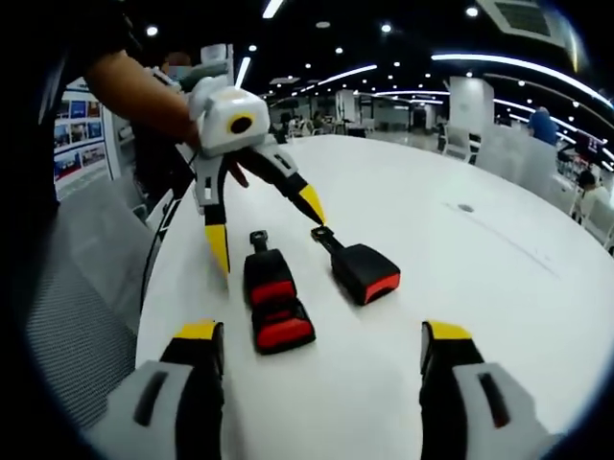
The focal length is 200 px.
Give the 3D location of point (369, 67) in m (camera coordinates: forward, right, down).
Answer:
(4.249, 1.631, -4.922)

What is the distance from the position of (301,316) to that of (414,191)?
0.412 meters

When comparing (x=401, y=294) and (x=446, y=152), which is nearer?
(x=401, y=294)

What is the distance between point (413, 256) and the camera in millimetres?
242

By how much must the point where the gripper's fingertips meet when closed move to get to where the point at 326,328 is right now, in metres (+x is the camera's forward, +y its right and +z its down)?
(0.044, 0.007, 0.022)

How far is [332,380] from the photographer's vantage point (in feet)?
0.415

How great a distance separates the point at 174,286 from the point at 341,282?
219mm

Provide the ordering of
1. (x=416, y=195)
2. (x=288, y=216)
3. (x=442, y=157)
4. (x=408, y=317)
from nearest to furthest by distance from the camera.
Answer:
1. (x=408, y=317)
2. (x=288, y=216)
3. (x=416, y=195)
4. (x=442, y=157)

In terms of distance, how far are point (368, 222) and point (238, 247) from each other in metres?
0.208

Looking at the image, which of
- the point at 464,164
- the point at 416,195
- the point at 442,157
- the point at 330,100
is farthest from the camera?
the point at 330,100

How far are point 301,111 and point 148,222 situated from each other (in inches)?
261.15

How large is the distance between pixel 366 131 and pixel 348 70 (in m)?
2.115

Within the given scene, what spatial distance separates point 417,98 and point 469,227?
22.137 ft

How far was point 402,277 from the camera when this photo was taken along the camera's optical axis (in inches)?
8.37

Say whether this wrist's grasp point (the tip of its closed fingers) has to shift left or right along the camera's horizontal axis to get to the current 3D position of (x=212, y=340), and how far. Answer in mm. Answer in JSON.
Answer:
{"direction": "left", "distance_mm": 54}

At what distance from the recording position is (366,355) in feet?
0.468

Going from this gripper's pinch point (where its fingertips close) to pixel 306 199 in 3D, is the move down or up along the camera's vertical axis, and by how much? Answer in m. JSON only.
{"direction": "up", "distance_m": 0.101}

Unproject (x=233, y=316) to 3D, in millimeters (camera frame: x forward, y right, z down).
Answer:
(184, -82, 83)

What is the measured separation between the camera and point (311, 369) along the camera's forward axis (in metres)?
0.136

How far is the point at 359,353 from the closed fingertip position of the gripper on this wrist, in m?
0.053

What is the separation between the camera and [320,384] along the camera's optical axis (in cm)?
12.4

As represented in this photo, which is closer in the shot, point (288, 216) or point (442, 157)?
point (288, 216)

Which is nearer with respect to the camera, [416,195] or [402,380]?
[402,380]

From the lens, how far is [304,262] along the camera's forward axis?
0.824 ft

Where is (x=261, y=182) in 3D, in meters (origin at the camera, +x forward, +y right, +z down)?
(0.558, -0.152, -0.152)

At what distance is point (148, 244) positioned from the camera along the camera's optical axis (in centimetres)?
28.5

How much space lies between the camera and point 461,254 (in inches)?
9.09
